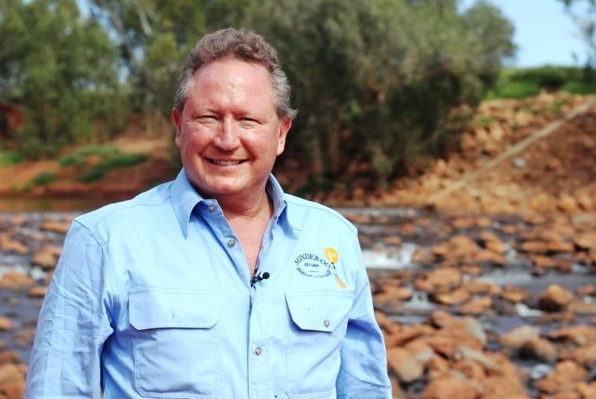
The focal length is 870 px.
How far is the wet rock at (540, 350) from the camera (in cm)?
831.2
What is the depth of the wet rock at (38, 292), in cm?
1123.4
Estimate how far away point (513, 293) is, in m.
11.281
